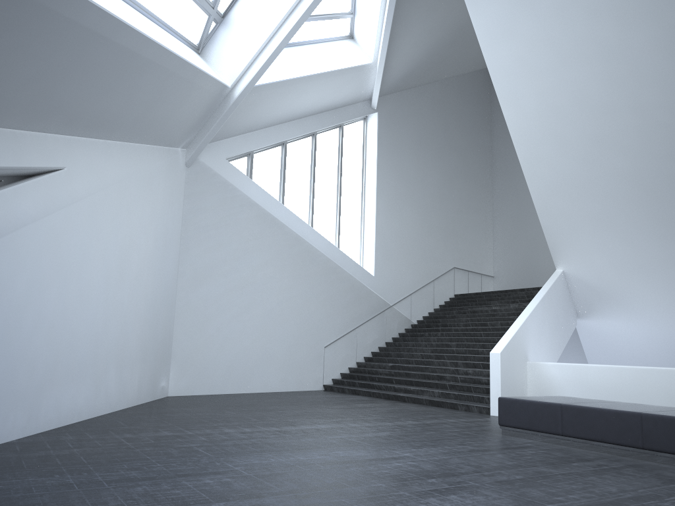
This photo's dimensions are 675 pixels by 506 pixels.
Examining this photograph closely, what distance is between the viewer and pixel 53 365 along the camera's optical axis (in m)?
7.98

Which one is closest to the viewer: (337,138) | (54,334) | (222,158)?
(54,334)

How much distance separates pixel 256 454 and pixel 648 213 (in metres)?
10.5

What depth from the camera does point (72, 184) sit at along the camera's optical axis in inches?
335

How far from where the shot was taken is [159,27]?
34.3ft

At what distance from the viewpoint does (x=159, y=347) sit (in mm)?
12875

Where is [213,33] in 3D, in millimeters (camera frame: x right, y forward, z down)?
(-2704, 12790, -4810)

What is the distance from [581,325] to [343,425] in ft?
39.0

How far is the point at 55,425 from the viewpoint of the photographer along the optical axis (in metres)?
8.10

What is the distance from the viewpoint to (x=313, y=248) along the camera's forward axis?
58.0 feet

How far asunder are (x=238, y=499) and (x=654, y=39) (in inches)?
386

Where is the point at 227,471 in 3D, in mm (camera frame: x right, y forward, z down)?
(-1073, 5715, 2136)

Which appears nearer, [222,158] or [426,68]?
[222,158]

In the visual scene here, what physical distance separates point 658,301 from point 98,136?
13.6 meters

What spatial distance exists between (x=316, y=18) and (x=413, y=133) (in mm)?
7941

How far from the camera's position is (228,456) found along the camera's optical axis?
21.2 ft

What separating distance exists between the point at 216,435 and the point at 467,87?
21.7 meters

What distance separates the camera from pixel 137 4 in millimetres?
9424

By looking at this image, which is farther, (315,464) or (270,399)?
(270,399)

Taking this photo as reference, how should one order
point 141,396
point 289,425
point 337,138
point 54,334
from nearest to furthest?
1. point 54,334
2. point 289,425
3. point 141,396
4. point 337,138

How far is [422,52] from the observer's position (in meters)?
19.7

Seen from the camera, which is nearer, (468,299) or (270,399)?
(270,399)

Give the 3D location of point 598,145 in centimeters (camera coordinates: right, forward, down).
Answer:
(558, 1251, -229)
